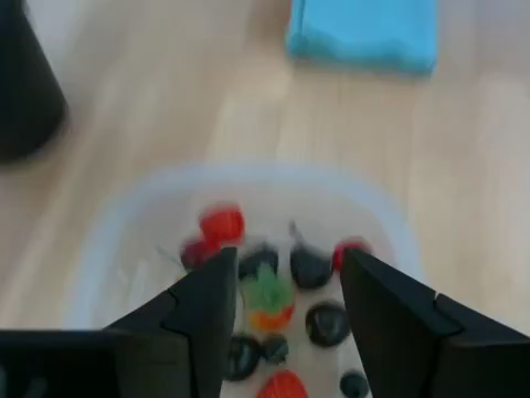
distance, fingertips to the red strawberry at (x=289, y=383): 8.4cm
